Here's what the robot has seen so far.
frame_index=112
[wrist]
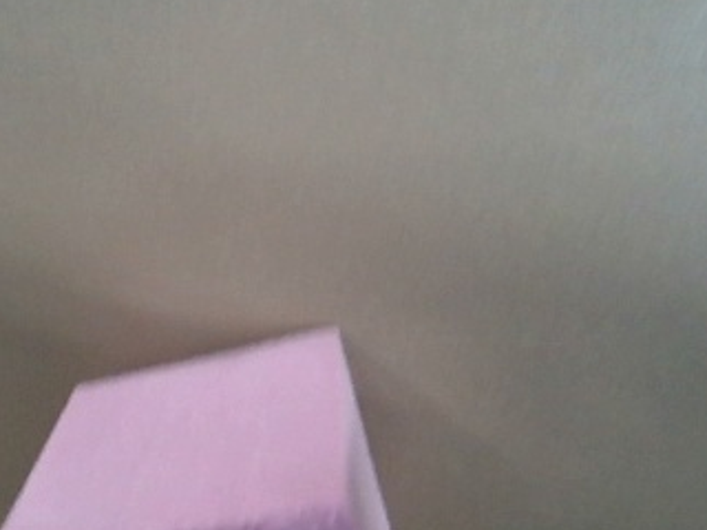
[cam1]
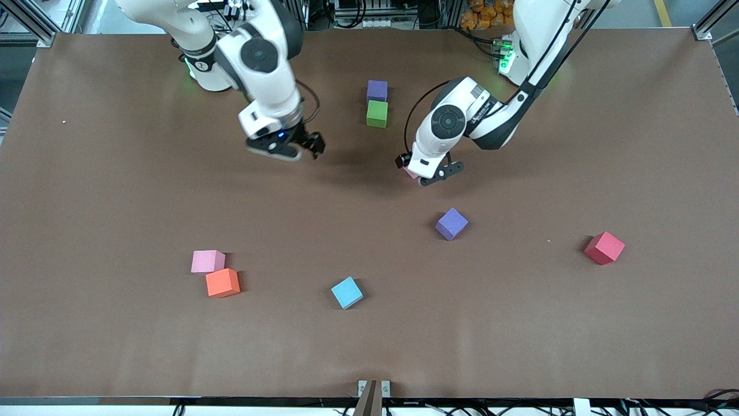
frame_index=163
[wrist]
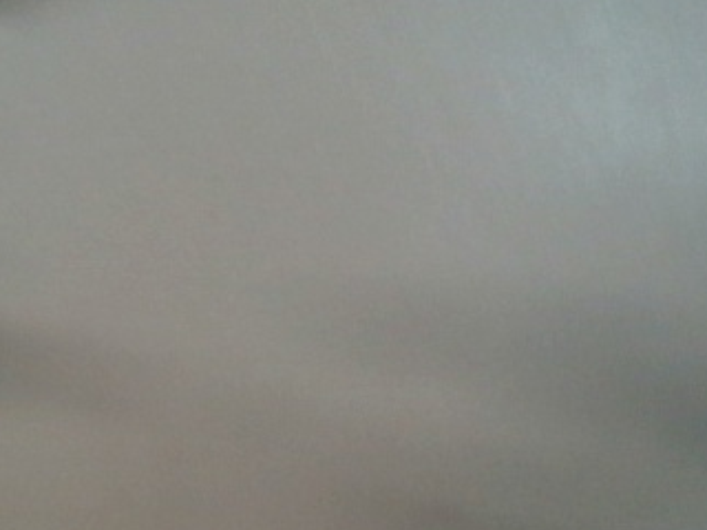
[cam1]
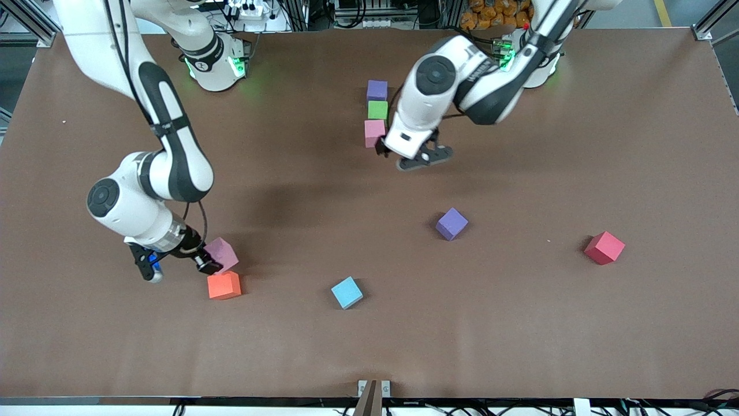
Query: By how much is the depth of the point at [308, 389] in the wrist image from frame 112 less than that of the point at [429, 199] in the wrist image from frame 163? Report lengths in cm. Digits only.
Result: 16.7
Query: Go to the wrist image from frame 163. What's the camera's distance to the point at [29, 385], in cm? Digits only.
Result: 31.5
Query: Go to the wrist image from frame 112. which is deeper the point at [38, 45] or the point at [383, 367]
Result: point at [383, 367]
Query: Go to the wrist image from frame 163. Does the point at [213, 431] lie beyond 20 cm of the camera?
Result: yep
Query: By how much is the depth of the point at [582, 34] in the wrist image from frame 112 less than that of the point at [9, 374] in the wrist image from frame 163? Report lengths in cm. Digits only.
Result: 14.9
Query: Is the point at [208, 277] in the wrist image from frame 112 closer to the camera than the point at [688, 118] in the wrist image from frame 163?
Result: yep
